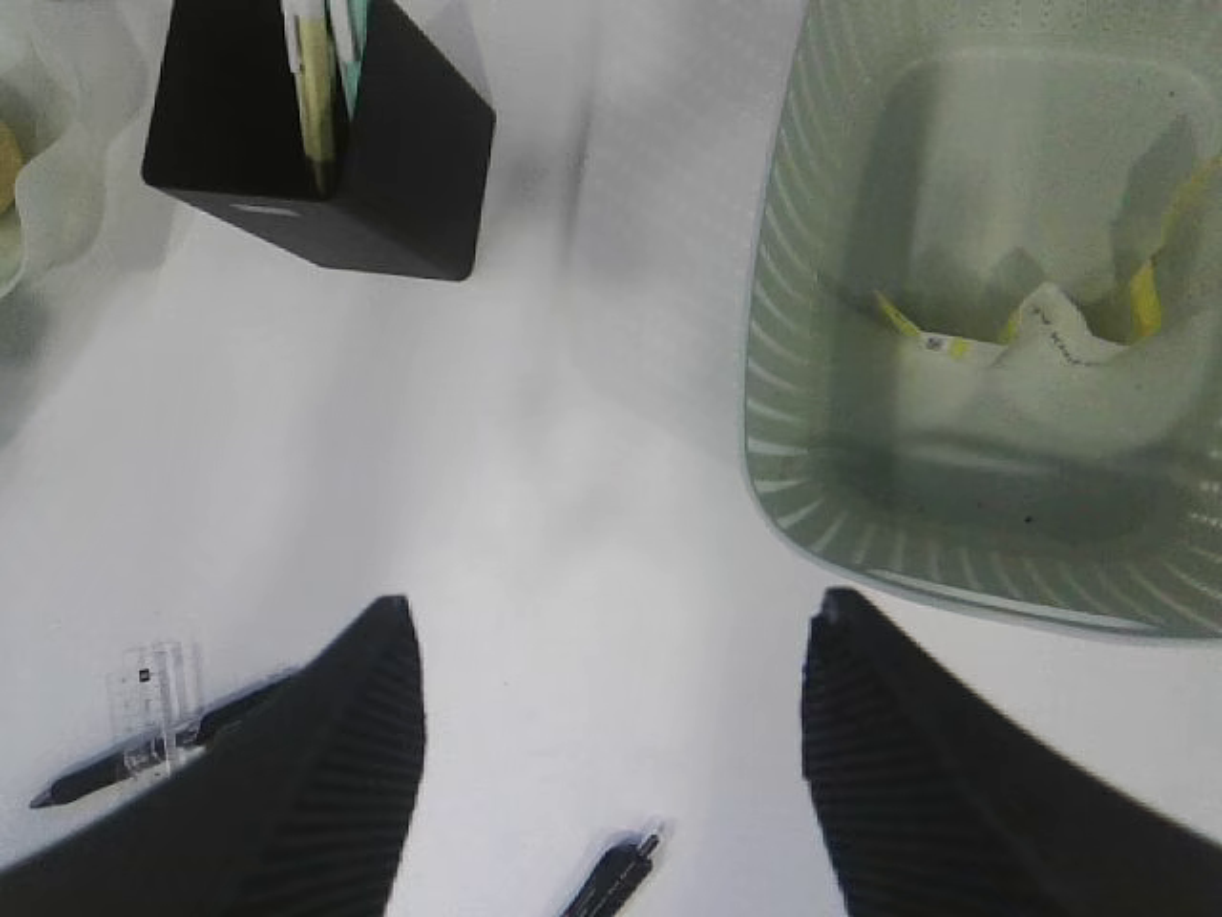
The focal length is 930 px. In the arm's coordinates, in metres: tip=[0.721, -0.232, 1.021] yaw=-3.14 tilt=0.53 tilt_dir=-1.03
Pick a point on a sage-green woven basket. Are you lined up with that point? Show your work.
Sage-green woven basket: at (841, 535)
Going straight down, the gripper lands at: (772, 507)
Offset right in the image ≈ 0.025 m
Offset up in the image ≈ -0.005 m
Image right, in the arm's axes = (cos(yaw), sin(yaw)) = (cos(-3.14), sin(-3.14)) = (-1.000, -0.002)
Image up, in the arm's axes = (-sin(yaw), cos(yaw)) = (0.002, -1.000)
Move = offset right · image right + offset up · image up = 0.025 · (-1.000, -0.002) + (-0.005) · (0.002, -1.000) = (-0.025, 0.005) m
New position = tip + move = (0.721, -0.232) + (-0.025, 0.005) = (0.696, -0.227) m
Length of the move = √((-0.025)² + 0.005²) = 0.025 m
Lined up (within 0.02 m)? 0.025 ≥ 0.02, so no
